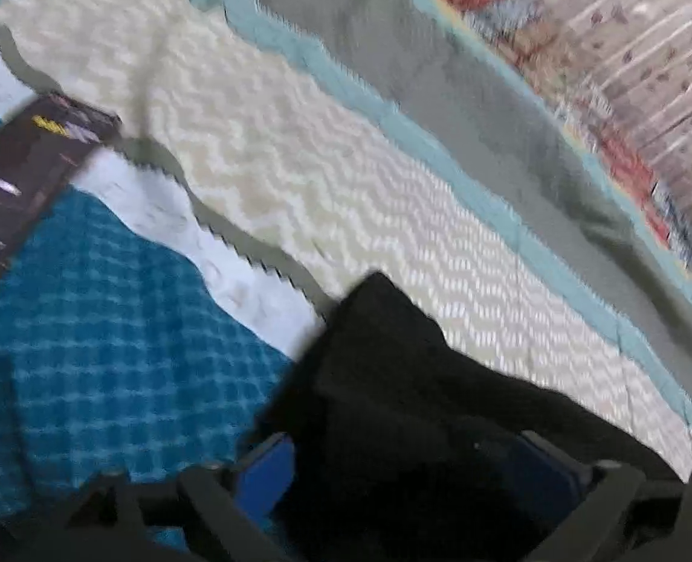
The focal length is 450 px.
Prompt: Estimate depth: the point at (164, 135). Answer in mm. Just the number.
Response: 263

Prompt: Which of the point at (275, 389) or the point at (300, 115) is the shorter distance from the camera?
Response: point at (275, 389)

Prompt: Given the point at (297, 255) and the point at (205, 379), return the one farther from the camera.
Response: point at (297, 255)

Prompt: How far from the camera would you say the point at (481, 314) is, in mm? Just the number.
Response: 377

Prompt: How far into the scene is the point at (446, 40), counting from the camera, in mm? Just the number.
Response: 627

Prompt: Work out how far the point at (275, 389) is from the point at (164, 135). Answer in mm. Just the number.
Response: 176

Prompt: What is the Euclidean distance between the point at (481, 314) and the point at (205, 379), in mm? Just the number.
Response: 261

